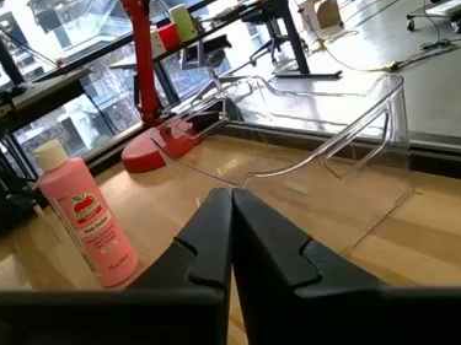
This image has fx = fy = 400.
the white cap at column 51, row 156 depth from viewpoint: 38.5 cm
the pink paint bottle at column 68, row 184 width: 4.6 cm
the pink paint bottle at column 68, row 184 longest dimension: 16.2 cm
